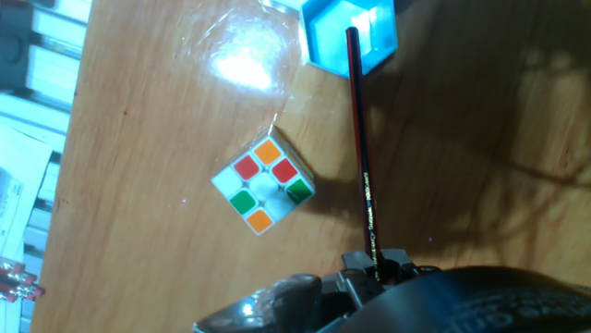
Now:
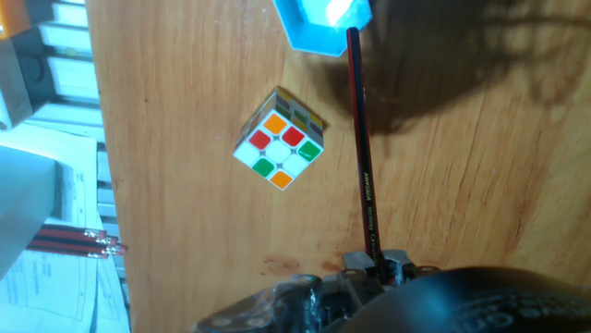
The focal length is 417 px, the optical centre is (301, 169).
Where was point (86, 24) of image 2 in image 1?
[86, 19]
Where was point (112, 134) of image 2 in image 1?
[73, 144]
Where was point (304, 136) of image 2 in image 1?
[297, 173]
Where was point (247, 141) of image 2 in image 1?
[232, 166]
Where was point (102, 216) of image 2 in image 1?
[27, 245]
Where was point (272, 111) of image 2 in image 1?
[268, 137]
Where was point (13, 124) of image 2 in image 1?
out of view
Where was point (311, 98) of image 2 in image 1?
[307, 144]
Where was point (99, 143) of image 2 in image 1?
[54, 153]
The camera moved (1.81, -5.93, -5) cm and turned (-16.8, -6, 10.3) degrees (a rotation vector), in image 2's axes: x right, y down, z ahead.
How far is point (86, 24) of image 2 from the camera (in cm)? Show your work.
Match in image 1: (86, 19)
Lens distortion: small
With the camera's turn undone = (86, 19) rotated by (16.8, 6, -10.3) degrees = (75, -82)
Shift in y = -82 - 24 = -106 px
Pixels from centre = -82 - 169 = -251 px
Depth = (focal length * move down - pixels from centre * move ahead) / shift = (417 * (-5.93) - (-251) * (-5)) / (-106) = (-2472.81 - 1255) / (-106) = -3727.81 / (-106) = 35.2 cm
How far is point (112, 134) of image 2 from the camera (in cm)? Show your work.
Match in image 1: (73, 144)
Lens distortion: small
With the camera's turn undone = (73, 144) rotated by (16.8, 6, -10.3) degrees = (106, 59)
Shift in y = 59 - 134 = -75 px
Pixels from centre = 59 - 169 = -110 px
Depth = (focal length * move down - pixels from centre * move ahead) / shift = (417 * (-5.93) - (-110) * (-5)) / (-75) = (-2472.81 - 550) / (-75) = -3022.81 / (-75) = 40.3 cm
